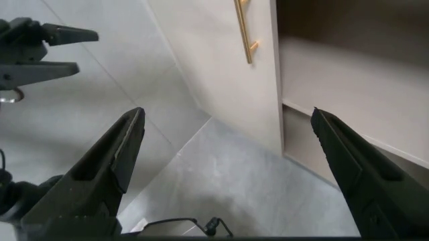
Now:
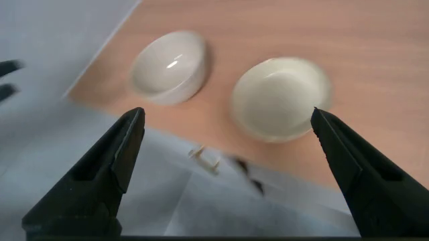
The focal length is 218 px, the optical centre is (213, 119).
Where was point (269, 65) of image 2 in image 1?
out of view
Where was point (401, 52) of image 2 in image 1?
out of view
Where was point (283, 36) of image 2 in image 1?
out of view
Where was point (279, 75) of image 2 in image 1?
out of view
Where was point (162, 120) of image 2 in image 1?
out of view
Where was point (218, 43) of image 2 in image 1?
out of view
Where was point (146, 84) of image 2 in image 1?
out of view
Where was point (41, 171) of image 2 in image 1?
[59, 18]
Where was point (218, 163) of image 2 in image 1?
[257, 41]
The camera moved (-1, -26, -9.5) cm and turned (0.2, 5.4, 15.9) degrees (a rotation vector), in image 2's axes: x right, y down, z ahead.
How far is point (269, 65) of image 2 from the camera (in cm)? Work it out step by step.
In image 1: out of view, so can't triangulate
Estimated depth ~ 35.1 cm
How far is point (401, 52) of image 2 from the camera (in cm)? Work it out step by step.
In image 1: out of view, so can't triangulate
Estimated depth ~ 31.5 cm
